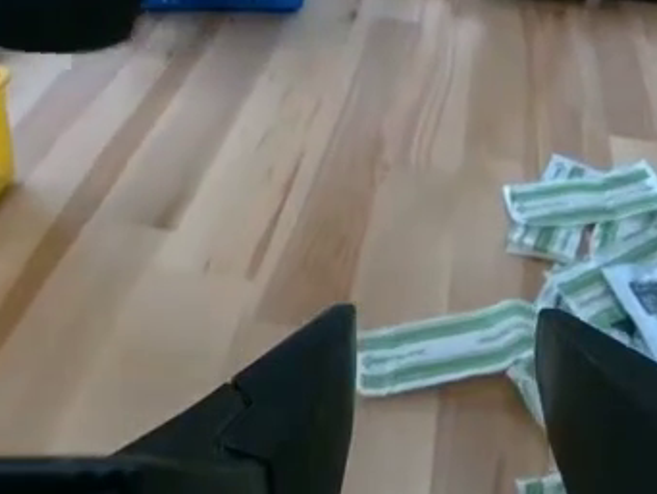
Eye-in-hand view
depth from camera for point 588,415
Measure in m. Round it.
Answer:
0.08 m.
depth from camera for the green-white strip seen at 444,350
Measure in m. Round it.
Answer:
0.26 m.
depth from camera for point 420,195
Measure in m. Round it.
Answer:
0.33 m.
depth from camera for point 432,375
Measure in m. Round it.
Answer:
0.25 m.
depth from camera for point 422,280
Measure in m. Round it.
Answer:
0.29 m.
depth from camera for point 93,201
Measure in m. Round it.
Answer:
0.33 m.
